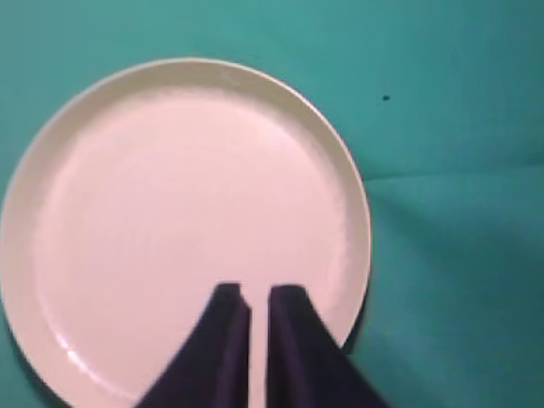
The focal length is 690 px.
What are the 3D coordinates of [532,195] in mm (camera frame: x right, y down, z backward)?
(139, -5, -374)

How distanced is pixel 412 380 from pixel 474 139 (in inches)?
5.21

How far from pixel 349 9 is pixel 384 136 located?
8.1 cm

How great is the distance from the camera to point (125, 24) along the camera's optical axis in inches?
16.23

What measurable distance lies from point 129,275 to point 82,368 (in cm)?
5.2

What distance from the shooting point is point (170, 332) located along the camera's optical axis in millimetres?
373

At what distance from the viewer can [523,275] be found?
0.368m

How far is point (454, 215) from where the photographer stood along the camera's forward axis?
0.377 metres

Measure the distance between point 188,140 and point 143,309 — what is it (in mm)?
97

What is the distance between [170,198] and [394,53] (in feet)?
0.506

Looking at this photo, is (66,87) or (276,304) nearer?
(276,304)

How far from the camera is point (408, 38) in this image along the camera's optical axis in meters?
0.396

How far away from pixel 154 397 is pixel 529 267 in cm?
32.2

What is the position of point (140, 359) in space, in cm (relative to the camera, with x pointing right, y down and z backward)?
(-6.8, 8.0, -36.9)

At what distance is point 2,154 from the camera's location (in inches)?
15.87

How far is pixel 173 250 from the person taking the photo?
38.4cm

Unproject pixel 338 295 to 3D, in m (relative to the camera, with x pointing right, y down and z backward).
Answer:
(0.035, 0.048, -0.372)

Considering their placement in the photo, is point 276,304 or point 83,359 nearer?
point 276,304

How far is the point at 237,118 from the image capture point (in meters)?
0.397

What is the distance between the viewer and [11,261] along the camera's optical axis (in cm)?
36.5
